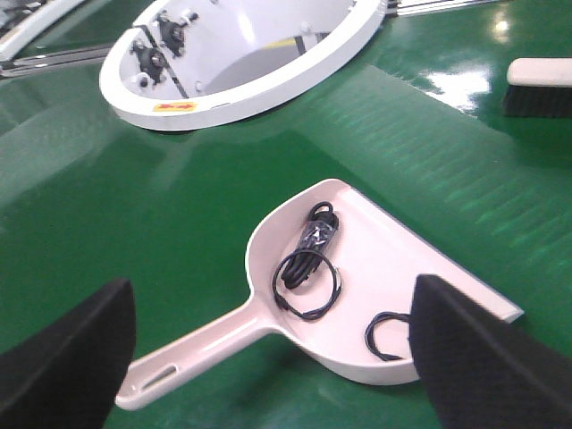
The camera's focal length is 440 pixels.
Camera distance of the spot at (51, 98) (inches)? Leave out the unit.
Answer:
38.7
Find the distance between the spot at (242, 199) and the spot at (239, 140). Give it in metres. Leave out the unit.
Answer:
0.123
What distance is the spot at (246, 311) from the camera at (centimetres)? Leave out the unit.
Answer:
35.9
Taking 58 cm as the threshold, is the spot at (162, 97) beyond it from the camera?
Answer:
yes
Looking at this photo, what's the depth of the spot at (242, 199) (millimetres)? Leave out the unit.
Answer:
553
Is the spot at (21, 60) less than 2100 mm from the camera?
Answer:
yes
